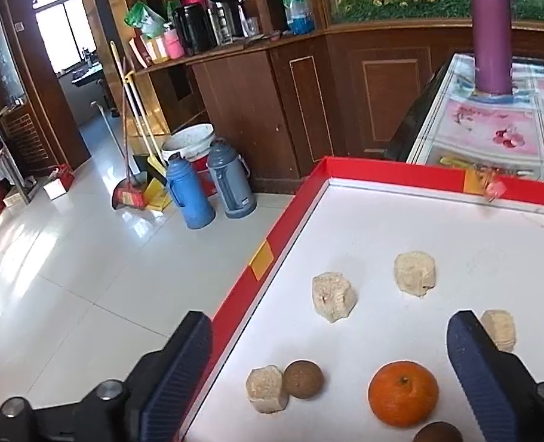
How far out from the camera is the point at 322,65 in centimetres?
141.9

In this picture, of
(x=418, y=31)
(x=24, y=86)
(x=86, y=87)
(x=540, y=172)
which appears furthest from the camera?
(x=86, y=87)

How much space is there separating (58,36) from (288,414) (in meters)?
5.14

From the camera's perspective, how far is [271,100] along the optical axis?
148.0 cm

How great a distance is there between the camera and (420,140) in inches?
14.85

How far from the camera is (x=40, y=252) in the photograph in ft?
6.84

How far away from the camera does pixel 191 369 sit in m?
0.09

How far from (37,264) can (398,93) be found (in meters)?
2.23

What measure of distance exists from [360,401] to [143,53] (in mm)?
1932

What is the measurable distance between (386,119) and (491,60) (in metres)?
1.05

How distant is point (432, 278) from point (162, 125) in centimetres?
199.6

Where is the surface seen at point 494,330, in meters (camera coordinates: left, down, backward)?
(-0.116, 0.059, -0.163)

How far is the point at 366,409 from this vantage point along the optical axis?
17.2 cm

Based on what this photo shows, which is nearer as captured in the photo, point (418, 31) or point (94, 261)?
point (418, 31)

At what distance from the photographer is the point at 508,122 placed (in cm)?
39.1

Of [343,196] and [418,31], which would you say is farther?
[418,31]

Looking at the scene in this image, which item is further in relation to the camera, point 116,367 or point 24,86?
point 24,86

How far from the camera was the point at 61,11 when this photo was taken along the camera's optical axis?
3716mm

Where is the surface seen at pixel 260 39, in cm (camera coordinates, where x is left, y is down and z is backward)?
(7.2, -77.0, -143.3)

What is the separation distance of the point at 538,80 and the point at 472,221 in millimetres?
432

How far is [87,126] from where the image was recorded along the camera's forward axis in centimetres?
383.2

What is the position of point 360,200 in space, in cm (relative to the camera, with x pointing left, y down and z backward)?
(-7.6, -1.7, -31.1)

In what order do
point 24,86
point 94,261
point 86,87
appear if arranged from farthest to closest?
point 86,87, point 24,86, point 94,261
